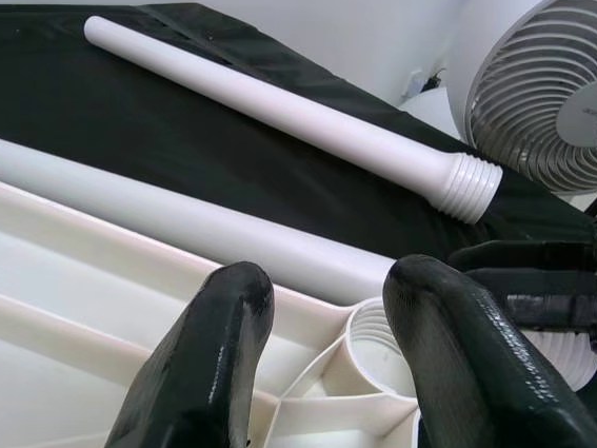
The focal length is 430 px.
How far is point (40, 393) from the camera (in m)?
0.160
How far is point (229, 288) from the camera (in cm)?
8.1
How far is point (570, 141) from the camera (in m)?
0.430
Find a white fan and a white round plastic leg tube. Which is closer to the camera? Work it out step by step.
White fan: at (538, 61), depth ≈ 39.2 cm
White round plastic leg tube: at (459, 182), depth ≈ 29.8 cm
Compare the depths: 29.8 < 39.2
Closer to the camera: white round plastic leg tube
